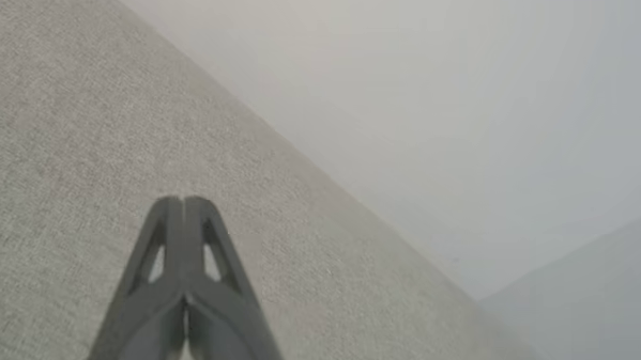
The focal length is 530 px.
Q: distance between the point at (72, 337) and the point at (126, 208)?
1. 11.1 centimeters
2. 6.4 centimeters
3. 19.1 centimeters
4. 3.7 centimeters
2
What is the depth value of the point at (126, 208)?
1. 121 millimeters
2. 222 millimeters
2
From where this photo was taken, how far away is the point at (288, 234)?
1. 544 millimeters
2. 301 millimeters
2
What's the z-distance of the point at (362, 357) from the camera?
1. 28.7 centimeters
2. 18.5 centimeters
1
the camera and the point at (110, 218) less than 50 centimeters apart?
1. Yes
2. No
1
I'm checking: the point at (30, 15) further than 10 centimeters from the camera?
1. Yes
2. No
1
